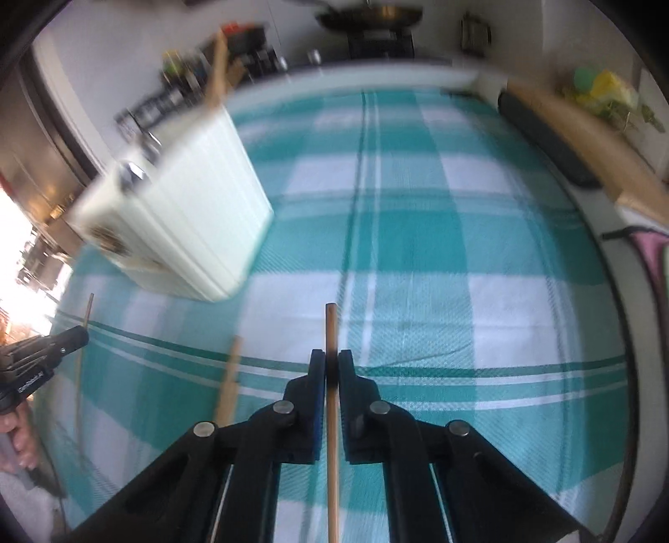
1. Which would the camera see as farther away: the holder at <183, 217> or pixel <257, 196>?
Probably pixel <257, 196>.
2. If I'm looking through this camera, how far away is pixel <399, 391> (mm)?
150 mm or so.
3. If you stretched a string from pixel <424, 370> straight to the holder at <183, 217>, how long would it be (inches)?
Close to 7.3 in.
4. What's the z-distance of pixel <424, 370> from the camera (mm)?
Roughly 153 mm from the viewpoint.
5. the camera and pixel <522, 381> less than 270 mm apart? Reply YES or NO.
YES
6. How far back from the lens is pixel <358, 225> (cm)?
Roughly 22.5 cm from the viewpoint.
